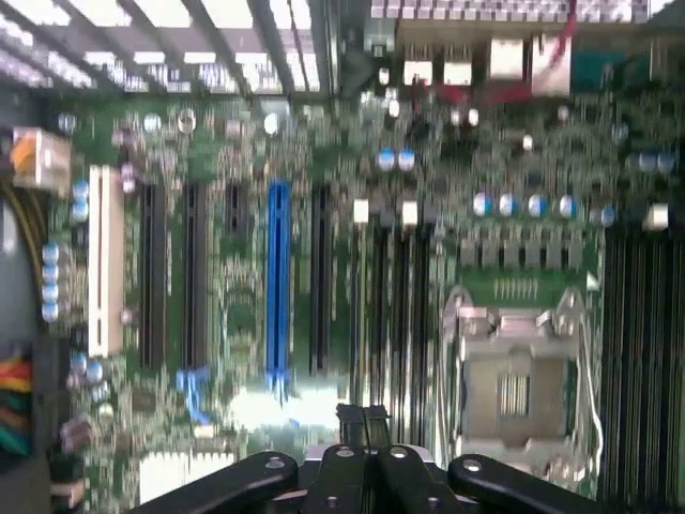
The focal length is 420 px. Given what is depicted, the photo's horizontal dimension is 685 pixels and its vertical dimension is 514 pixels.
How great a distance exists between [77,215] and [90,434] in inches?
4.27

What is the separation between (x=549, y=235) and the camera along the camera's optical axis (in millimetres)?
206

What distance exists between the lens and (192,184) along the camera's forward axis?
20.1cm

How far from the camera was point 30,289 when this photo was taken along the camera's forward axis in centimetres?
20.2

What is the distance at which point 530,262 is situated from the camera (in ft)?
0.662

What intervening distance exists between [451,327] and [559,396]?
6.4 cm

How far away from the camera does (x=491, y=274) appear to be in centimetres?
20.7

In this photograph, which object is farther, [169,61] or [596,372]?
[596,372]

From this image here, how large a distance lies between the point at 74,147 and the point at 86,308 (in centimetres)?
8.0

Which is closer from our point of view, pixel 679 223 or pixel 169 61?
pixel 169 61

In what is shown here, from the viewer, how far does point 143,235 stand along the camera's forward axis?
0.202m

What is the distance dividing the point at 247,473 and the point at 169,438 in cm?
14.6

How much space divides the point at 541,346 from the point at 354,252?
10.1cm

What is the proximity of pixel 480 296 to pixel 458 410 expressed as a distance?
0.187ft

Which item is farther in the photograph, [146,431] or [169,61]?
[146,431]

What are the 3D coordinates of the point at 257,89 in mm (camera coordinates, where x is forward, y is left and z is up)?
(197, 40, 81)

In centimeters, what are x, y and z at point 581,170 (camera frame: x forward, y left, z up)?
(20.6, -11.9, 4.5)

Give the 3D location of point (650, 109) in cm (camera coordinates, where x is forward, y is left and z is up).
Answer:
(20.7, -15.3, 7.6)

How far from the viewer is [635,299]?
0.669ft

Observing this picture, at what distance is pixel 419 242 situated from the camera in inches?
8.02

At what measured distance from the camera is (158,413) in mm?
208
